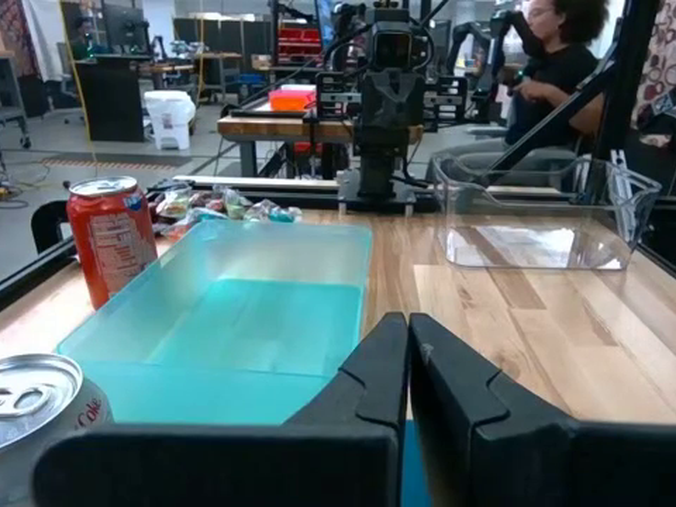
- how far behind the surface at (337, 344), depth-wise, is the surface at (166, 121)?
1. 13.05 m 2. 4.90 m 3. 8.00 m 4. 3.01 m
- 2
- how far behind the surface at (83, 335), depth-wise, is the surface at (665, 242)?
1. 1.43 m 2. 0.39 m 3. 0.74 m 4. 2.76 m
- 2
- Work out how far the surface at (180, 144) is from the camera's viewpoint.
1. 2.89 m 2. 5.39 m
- 2
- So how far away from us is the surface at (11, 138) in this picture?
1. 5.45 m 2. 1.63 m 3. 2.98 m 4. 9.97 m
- 1
